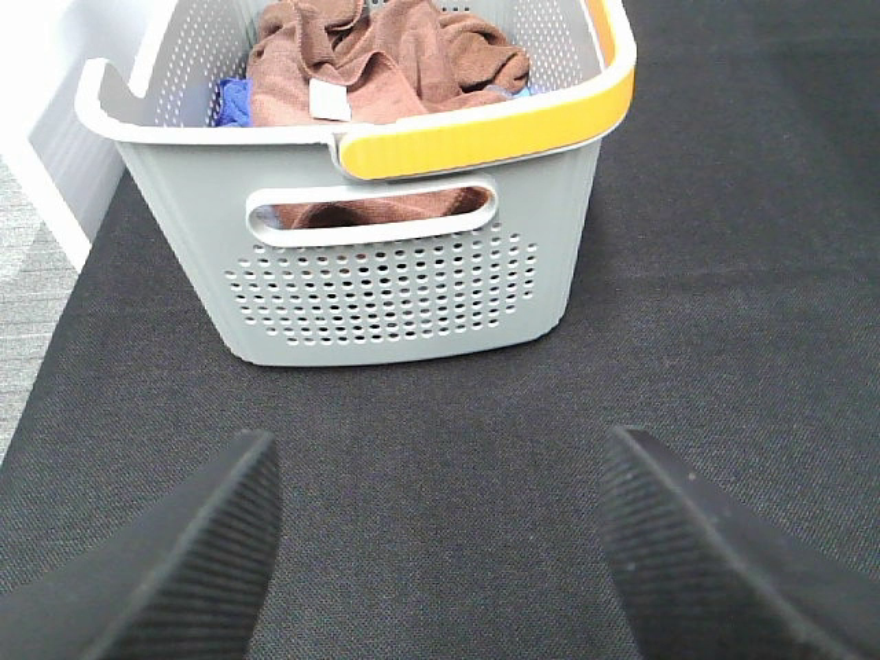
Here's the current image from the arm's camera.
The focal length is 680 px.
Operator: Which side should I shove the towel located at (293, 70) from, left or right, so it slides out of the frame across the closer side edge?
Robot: right
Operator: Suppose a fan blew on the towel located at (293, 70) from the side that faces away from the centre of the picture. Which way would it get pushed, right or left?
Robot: right
